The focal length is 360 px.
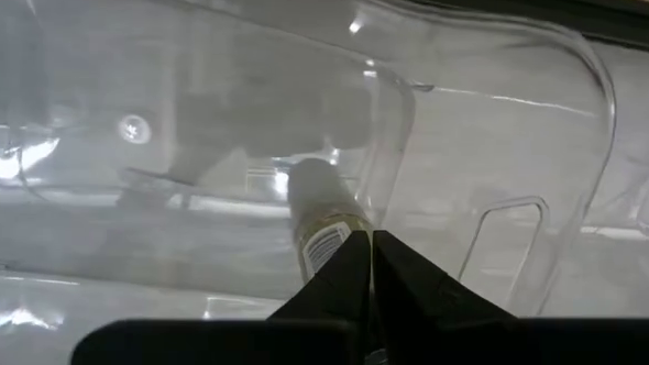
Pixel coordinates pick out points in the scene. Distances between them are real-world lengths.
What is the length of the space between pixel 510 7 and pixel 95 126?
21.3cm

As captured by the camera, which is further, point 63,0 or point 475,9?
point 475,9

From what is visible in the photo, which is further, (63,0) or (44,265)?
(44,265)

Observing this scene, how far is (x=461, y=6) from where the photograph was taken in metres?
0.175

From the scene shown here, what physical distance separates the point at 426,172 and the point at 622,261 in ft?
0.591

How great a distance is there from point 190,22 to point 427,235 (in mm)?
174

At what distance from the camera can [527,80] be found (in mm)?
198

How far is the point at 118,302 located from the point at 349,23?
198 mm

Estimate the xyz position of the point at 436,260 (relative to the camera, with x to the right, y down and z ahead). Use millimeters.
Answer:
(73, 50, 228)

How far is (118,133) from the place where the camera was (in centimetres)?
17.6

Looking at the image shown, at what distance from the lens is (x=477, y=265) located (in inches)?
9.22

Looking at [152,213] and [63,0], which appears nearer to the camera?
[63,0]

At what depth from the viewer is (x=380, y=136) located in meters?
0.196

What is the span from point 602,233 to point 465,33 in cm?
17.8

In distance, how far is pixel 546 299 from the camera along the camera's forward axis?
0.254 metres

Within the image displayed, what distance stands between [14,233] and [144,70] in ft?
0.353

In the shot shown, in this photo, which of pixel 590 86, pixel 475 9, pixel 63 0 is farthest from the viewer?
pixel 590 86

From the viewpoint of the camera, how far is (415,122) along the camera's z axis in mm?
196

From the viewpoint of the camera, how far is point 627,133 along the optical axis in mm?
219

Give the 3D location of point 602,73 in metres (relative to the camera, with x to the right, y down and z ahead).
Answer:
(0.165, -0.065, 0.203)

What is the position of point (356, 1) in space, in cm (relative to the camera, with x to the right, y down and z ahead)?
(1.6, -8.8, 17.1)

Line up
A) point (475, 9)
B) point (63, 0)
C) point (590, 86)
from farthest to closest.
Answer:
point (590, 86) > point (475, 9) > point (63, 0)

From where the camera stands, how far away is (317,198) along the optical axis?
0.202 meters
